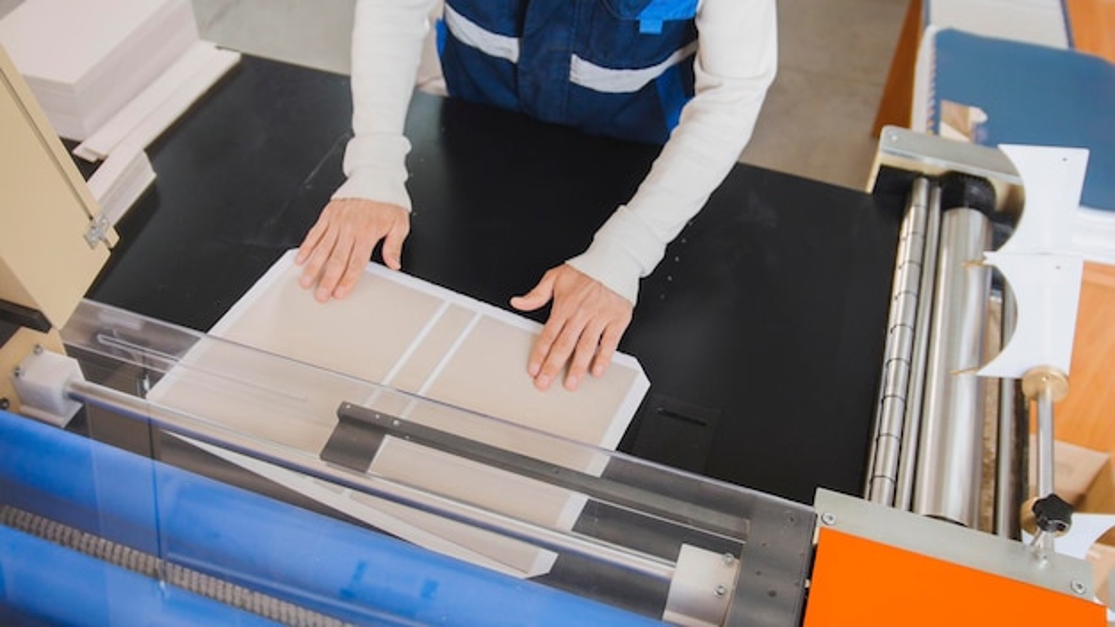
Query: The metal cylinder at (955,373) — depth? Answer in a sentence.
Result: The camera is separated from the metal cylinder at (955,373) by 183 centimeters.
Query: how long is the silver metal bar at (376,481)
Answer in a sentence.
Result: The true length of the silver metal bar at (376,481), not its pixel size, is 68 centimeters.
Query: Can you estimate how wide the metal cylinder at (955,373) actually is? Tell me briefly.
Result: Width-wise, the metal cylinder at (955,373) comes in at 7 centimeters.
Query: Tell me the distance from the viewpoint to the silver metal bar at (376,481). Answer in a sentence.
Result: The silver metal bar at (376,481) sits 158 centimeters from the camera.
